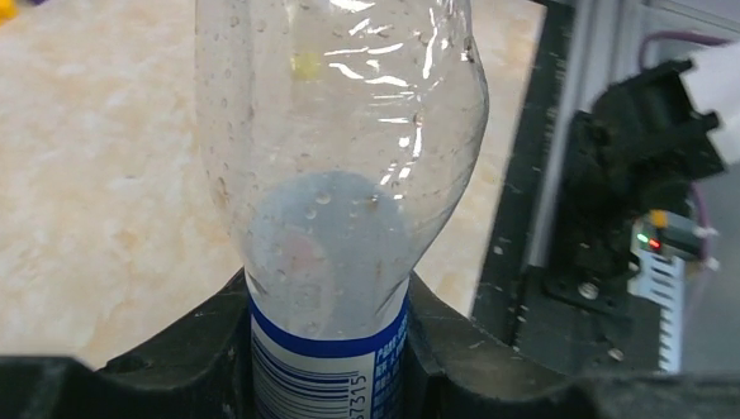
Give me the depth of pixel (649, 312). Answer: 18.3 in
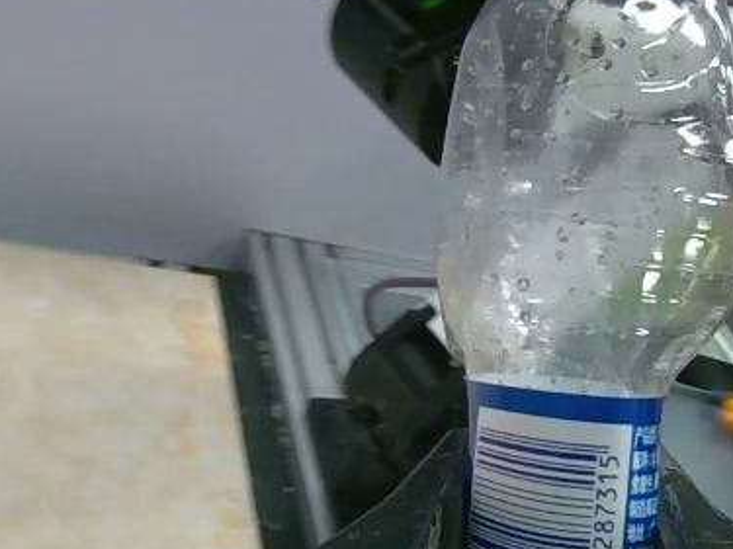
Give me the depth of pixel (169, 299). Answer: 27.4 in
